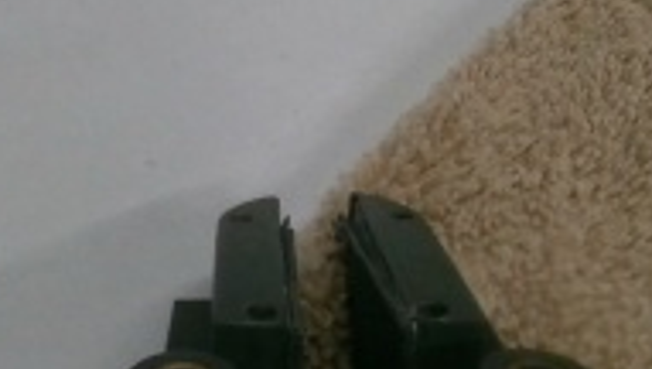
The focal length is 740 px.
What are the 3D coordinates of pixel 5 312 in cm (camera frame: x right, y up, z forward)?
(-4.6, -1.9, 10.2)

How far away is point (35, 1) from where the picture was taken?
0.417 feet

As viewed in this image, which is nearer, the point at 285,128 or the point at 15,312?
the point at 15,312

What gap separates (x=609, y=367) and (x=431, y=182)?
0.109 ft

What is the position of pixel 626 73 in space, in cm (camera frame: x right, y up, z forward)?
(4.7, 1.7, 12.5)

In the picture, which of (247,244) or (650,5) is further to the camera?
(650,5)

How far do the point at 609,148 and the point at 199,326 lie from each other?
6.9 cm

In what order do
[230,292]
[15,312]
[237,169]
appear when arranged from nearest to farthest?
[230,292] → [15,312] → [237,169]

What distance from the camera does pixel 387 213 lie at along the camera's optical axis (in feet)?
0.31

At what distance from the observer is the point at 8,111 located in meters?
0.12

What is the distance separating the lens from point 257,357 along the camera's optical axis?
0.236 feet

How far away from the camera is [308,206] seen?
0.12 metres

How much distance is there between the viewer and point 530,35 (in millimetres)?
124

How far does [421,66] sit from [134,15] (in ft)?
0.18

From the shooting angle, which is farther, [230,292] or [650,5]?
[650,5]

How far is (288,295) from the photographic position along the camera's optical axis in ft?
0.26

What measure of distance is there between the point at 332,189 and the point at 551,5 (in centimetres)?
4.7

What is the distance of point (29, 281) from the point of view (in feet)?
0.34

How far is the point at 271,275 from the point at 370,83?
0.07m

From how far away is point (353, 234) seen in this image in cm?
9.3

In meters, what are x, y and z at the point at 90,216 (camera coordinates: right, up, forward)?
(-0.037, -0.005, 0.112)

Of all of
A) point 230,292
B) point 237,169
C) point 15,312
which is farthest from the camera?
point 237,169

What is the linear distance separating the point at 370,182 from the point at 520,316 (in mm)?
27
